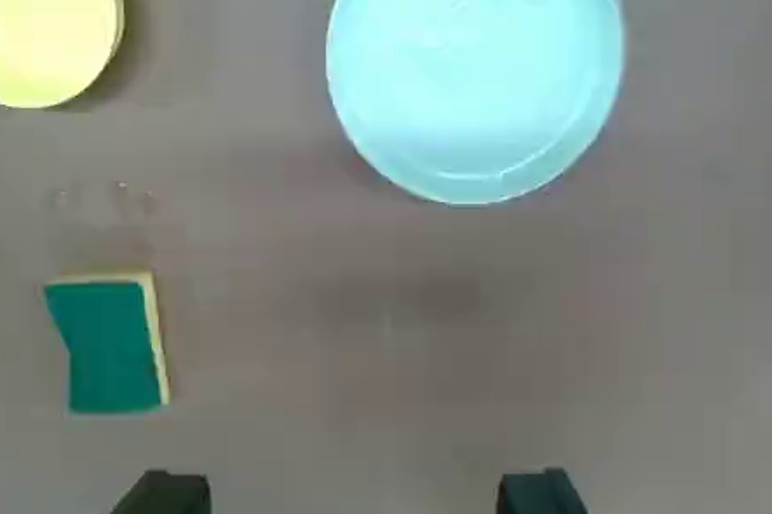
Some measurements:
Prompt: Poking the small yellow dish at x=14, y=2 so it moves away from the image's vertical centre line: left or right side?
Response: right

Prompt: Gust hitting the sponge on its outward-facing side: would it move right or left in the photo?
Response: right

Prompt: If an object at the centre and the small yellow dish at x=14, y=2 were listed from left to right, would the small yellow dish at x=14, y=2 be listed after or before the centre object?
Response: before

